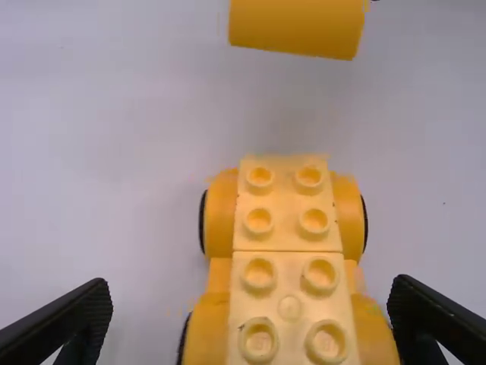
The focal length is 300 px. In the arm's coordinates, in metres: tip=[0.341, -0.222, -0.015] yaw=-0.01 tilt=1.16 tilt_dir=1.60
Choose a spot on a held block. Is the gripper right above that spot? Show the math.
Held block: at (290, 307)
Spot straight below the gripper: (251, 293)
Gap right in the image ≈ 0.011 m
Gap up in the image ≈ -0.010 m
Image right, in the arm's axes = (cos(yaw), sin(yaw)) = (cos(-0.01), sin(-0.01)) = (1.000, -0.010)
Image up, in the arm's axes = (-sin(yaw), cos(yaw)) = (0.010, 1.000)
Move = gap right × image right + gap up × image up = 0.011 × (1.000, -0.010) + (-0.010) × (0.010, 1.000) = (0.011, -0.010) m
Target = tip + move = (0.341, -0.222) + (0.011, -0.010) = (0.352, -0.232) m
Length of the move = √(0.011² + (-0.010)²) = 0.015 m
Lined up (within 0.02 m)? 0.015 < 0.02, so yes
